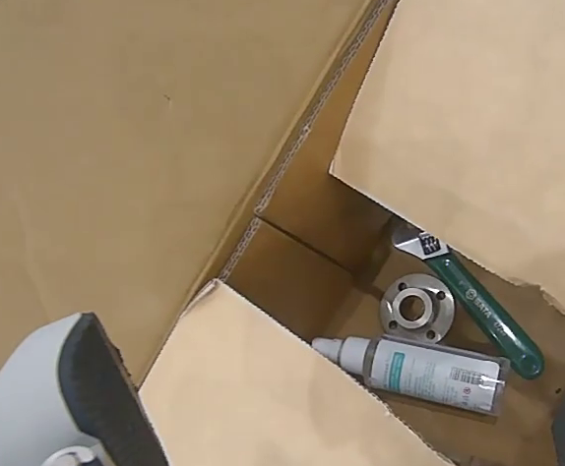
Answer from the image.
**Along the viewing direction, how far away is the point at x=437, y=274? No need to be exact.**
13 inches

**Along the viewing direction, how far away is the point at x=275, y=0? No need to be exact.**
9 inches

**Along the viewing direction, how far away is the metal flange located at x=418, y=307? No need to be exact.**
13 inches

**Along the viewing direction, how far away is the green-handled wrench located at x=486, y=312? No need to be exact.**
12 inches

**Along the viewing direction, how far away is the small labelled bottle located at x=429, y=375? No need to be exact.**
11 inches

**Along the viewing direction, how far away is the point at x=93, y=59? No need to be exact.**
9 inches

